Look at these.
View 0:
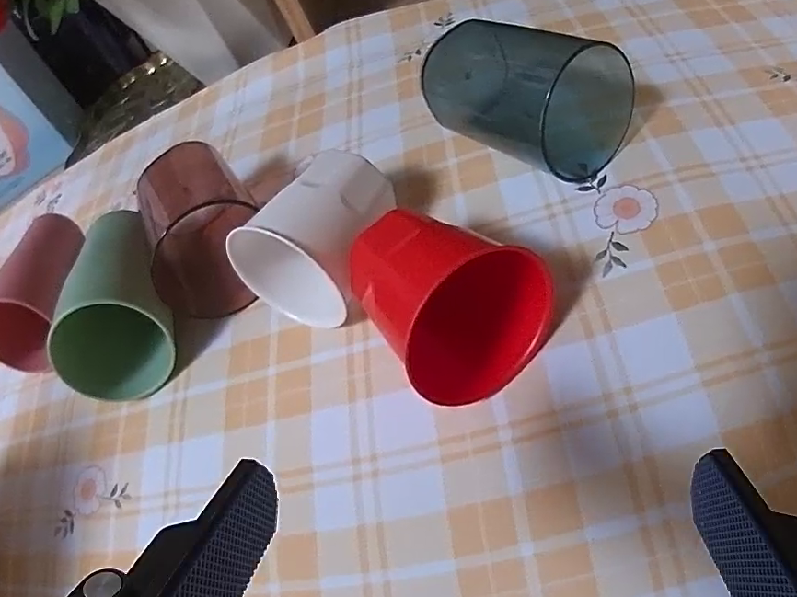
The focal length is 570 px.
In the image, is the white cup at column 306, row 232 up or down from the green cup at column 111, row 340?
up
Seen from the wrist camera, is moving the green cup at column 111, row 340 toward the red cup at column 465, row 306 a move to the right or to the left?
right
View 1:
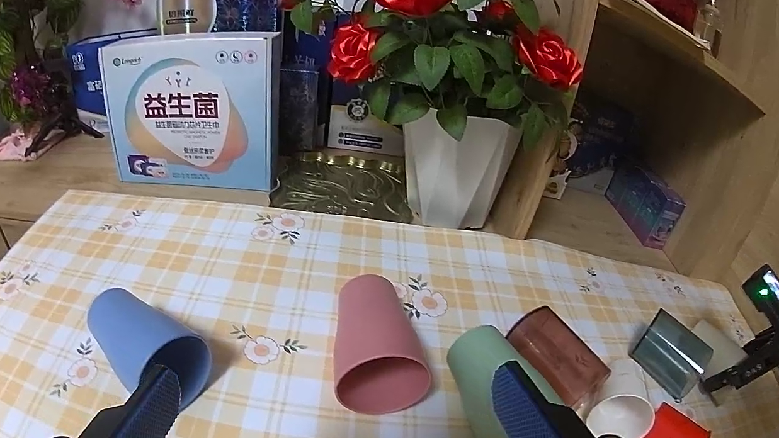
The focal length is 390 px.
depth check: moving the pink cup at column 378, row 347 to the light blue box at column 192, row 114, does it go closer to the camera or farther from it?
farther
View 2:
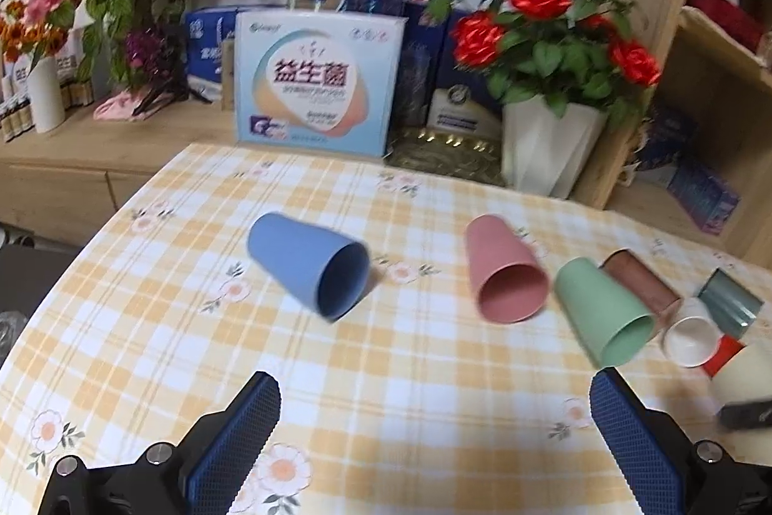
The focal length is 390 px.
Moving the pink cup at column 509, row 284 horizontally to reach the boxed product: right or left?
left
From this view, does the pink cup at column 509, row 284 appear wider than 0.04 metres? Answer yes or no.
Yes.
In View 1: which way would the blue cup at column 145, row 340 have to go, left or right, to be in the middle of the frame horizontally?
right
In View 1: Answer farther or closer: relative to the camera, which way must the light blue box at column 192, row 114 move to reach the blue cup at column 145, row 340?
closer
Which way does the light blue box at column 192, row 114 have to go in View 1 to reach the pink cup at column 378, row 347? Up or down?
down
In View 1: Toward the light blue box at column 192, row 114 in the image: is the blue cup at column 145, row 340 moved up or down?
up
